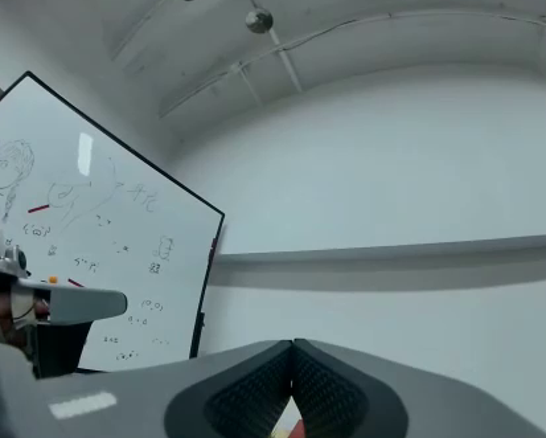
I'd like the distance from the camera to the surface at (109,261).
63.0 cm
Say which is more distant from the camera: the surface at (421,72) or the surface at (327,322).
the surface at (421,72)
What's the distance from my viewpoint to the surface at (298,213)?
96.6 cm
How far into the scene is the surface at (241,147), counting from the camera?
160.1 cm
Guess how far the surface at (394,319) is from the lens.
65.3 cm
